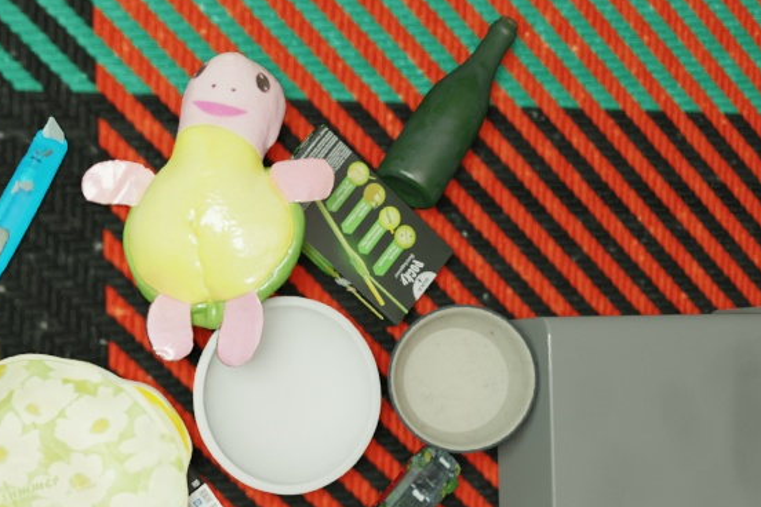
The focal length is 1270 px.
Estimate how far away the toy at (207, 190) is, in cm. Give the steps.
Edges: (147, 338), (332, 170)
True size ≈ 18.3 cm
Apparent size = √((332 − 147)² + (338 − 170)²) = 250 px
Depth = focal length × true size ÷ apparent size = 1270 × 18.3 ÷ 250 = 93.0 cm
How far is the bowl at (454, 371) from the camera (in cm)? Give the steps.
Edges: (389, 379), (536, 379)
True size ≈ 11.7 cm
Apparent size = 536 − 389 = 147 px
Depth = focal length × true size ÷ apparent size = 1270 × 11.7 ÷ 147 = 101.1 cm
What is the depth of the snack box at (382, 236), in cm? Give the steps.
Edges: (294, 154), (428, 289)
True size ≈ 15.1 cm
Apparent size = √((428 − 294)² + (289 − 154)²) = 190 px
Depth = focal length × true size ÷ apparent size = 1270 × 15.1 ÷ 190 = 100.9 cm
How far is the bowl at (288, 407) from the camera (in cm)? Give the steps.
Edges: (287, 295), (287, 495)
True size ≈ 15.4 cm
Apparent size = 495 − 295 = 200 px
Depth = focal length × true size ÷ apparent size = 1270 × 15.4 ÷ 200 = 97.8 cm
